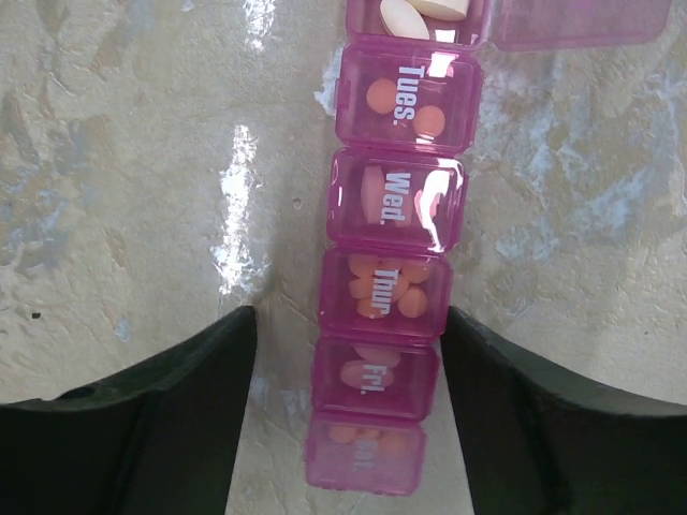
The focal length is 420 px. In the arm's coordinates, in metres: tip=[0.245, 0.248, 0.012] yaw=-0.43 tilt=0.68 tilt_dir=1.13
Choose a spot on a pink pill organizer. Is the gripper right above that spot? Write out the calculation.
Pink pill organizer: at (399, 201)
Spot straight below the gripper: (348, 314)
Error right in the image ≈ 0.014 m
Error up in the image ≈ 0.041 m
Image right, in the arm's axes = (cos(yaw), sin(yaw)) = (cos(-0.43), sin(-0.43)) = (0.909, -0.417)
Image up, in the arm's axes = (-sin(yaw), cos(yaw)) = (0.417, 0.909)
Move = error right × image right + error up × image up = 0.014 × (0.909, -0.417) + 0.041 × (0.417, 0.909) = (0.030, 0.031) m
Goal = tip + move = (0.245, 0.248) + (0.030, 0.031) = (0.275, 0.279) m
Distance to move = √(0.030² + 0.031²) = 0.043 m
Lined up (within 0.02 m)? 0.043 ≥ 0.02, so no
